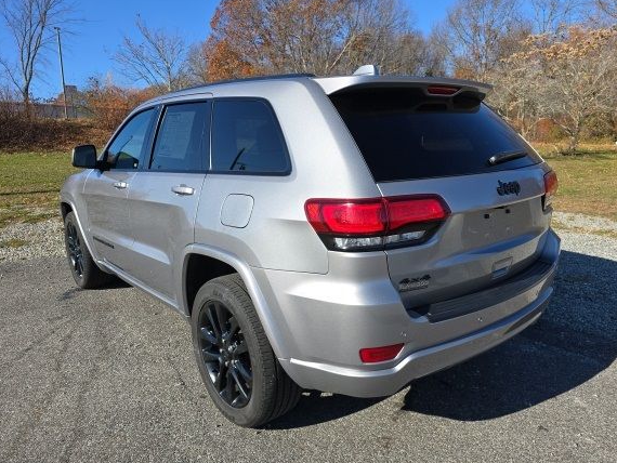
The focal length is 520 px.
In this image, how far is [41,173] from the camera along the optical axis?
60.0 ft

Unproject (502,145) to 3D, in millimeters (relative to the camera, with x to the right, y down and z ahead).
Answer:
(1073, -475, 2858)

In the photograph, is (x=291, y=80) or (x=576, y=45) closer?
(x=291, y=80)

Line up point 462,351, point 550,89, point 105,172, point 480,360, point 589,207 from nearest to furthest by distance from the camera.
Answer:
point 462,351
point 480,360
point 105,172
point 589,207
point 550,89

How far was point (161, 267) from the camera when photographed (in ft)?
11.0

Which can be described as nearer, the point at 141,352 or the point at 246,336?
the point at 246,336

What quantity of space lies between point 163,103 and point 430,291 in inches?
94.8

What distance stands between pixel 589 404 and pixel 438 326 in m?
1.27

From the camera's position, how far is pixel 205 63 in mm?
35729

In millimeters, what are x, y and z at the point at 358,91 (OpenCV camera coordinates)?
(237, -660, 2457)

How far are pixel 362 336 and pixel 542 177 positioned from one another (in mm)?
1537

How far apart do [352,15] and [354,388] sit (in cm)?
3299

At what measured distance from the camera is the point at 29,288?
5382 mm

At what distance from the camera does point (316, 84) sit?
2.52 metres

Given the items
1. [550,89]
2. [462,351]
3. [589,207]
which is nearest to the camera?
[462,351]

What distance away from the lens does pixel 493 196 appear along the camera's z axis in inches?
97.3

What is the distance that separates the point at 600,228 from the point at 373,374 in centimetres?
646

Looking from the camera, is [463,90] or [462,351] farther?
[463,90]

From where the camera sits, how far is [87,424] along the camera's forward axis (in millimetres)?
2852

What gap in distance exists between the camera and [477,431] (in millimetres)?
2659

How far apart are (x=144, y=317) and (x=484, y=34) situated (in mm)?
45442

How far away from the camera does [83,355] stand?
3.72 metres

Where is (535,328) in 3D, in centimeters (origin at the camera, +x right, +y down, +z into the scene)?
(171, 73, 389)
